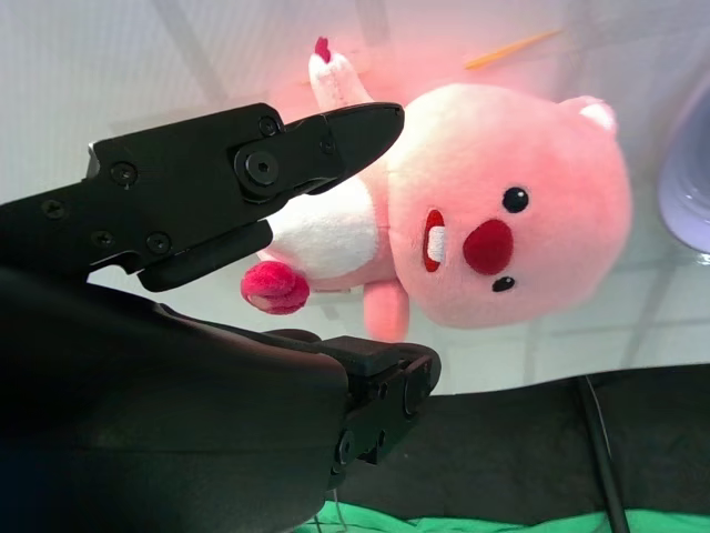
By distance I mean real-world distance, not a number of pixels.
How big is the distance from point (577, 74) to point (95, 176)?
0.742ft

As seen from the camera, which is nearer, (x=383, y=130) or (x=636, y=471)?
(x=383, y=130)

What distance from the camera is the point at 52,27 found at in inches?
7.93

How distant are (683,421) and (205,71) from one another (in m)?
0.79

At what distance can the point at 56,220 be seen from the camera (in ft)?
0.21

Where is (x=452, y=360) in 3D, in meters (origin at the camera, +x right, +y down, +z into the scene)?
(0.096, 0.093, 0.449)

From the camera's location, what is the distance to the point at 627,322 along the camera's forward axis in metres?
0.38

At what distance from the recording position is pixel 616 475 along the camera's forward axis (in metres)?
0.64

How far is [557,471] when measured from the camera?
0.65 metres

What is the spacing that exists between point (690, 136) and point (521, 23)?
0.11 metres

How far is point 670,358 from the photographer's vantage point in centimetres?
42.7

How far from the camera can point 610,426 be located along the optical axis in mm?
670

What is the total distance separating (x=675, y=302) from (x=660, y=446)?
42.3 centimetres

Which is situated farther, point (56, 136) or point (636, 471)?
point (636, 471)

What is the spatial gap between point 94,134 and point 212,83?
0.267ft

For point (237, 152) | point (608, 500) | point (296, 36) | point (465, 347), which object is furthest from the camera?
point (608, 500)

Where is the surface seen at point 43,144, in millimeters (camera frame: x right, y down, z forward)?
(-184, -73, 252)

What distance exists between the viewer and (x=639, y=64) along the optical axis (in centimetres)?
21.1

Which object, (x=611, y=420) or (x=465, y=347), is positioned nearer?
(x=465, y=347)

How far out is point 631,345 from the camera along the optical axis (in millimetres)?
413

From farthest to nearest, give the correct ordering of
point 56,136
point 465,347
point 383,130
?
point 465,347 > point 56,136 > point 383,130

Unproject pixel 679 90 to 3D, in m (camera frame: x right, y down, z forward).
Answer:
(0.164, -0.091, 0.220)

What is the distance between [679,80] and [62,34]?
301 mm
